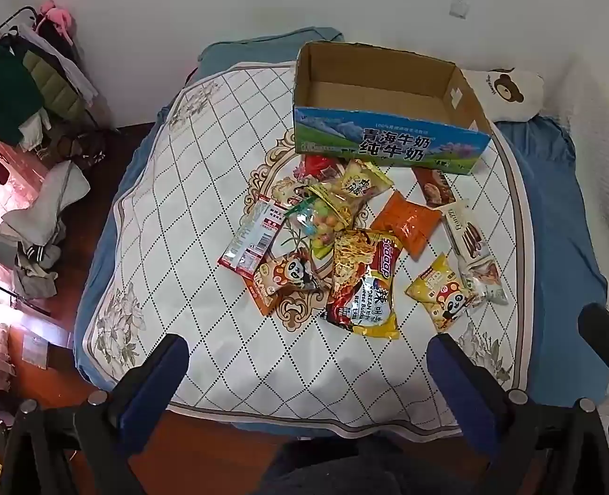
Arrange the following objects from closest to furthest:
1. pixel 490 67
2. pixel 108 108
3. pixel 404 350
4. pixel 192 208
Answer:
pixel 404 350
pixel 192 208
pixel 490 67
pixel 108 108

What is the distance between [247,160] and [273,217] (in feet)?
0.407

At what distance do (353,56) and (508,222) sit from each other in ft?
1.392

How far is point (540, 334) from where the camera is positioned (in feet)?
1.338

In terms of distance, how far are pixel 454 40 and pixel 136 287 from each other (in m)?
1.474

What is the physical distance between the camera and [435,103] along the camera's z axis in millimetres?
514

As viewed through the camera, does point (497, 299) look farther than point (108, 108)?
No

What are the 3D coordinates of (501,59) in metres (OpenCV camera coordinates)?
(0.930, -0.898, 0.911)

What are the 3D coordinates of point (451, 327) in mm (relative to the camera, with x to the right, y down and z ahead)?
(217, 118, 377)

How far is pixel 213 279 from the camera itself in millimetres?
417

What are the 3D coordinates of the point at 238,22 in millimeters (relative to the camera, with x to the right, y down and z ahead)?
(-313, -1055, 1029)

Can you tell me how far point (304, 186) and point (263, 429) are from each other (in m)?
0.411

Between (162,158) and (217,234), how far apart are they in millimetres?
238

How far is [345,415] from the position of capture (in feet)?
1.226

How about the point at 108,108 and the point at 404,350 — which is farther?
the point at 108,108

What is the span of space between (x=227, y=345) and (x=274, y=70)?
1.942 feet

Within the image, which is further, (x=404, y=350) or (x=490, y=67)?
(x=490, y=67)

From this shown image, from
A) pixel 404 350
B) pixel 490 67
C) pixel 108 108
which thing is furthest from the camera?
pixel 108 108

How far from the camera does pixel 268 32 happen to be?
1078 millimetres

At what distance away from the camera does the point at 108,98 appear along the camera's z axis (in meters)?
1.434

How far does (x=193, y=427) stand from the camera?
101.5cm

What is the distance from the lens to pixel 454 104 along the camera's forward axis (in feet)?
1.567

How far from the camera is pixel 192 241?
0.435 m
